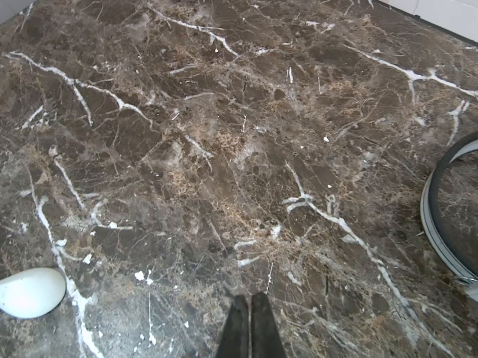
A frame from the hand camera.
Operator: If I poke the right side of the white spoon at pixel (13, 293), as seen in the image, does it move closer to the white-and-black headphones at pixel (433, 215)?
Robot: no
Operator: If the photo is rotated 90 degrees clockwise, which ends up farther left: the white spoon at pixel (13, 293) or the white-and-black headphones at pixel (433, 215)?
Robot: the white spoon
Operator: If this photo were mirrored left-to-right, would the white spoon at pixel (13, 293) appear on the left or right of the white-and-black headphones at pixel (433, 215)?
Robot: right
